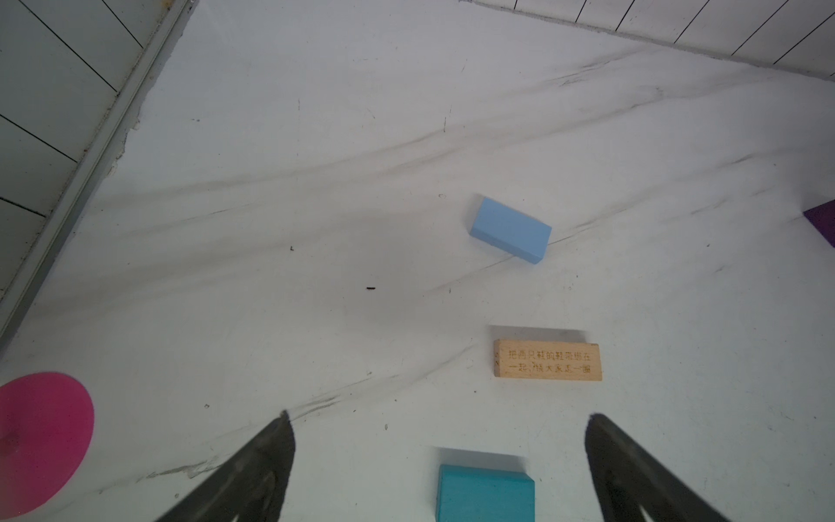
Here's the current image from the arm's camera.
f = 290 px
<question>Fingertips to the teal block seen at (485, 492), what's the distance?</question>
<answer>0.127 meters</answer>
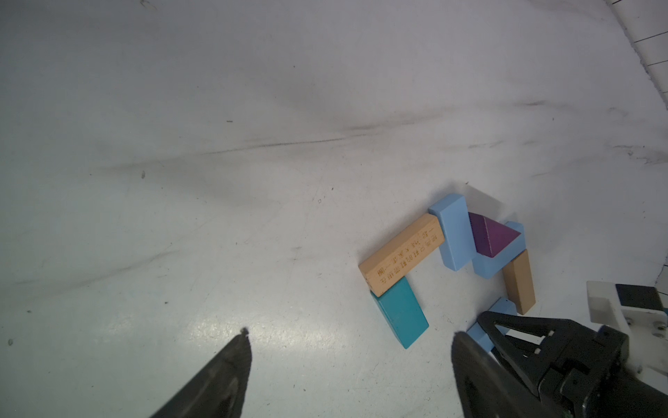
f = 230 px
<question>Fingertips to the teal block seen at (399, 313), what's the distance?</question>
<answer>0.117 meters</answer>
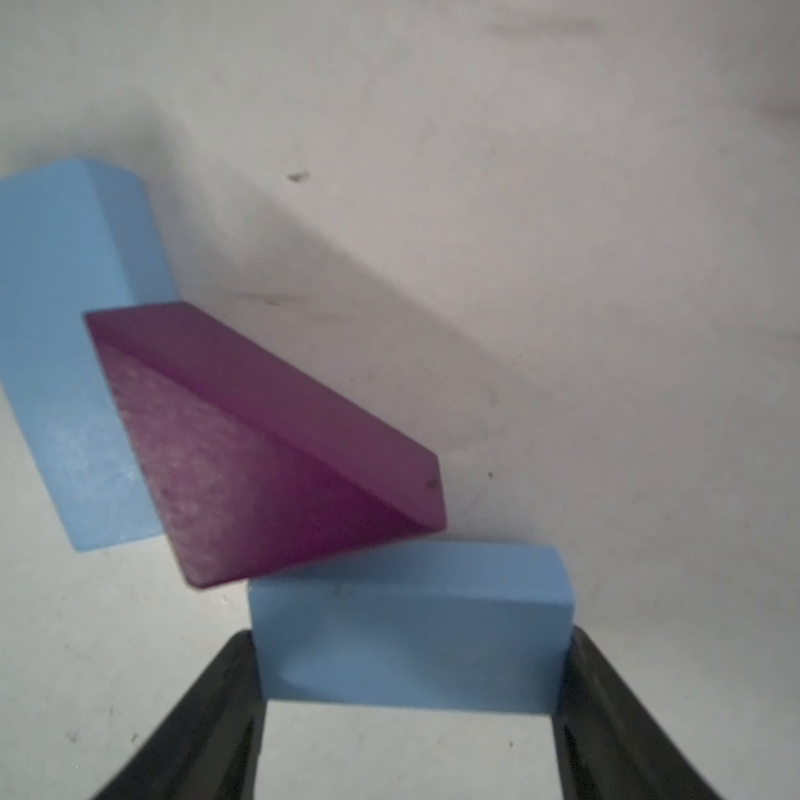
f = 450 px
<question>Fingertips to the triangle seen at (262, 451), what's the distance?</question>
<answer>0.058 meters</answer>
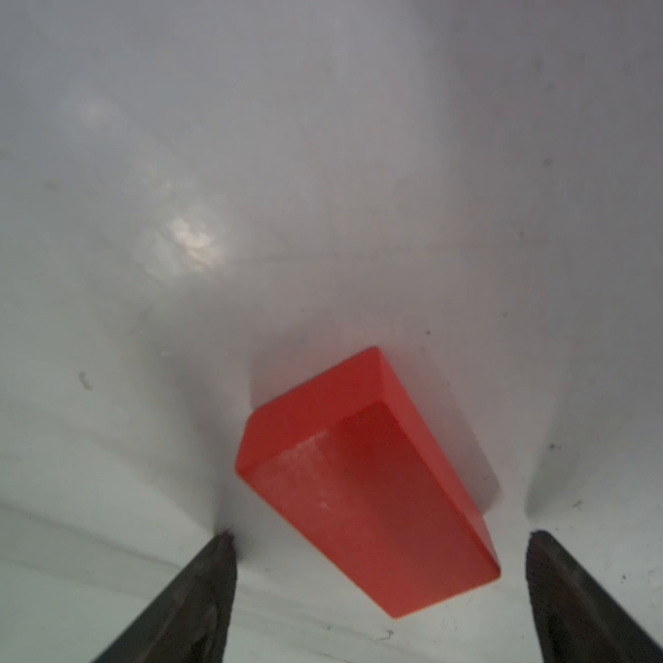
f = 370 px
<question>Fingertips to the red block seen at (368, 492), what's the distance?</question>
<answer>0.033 meters</answer>
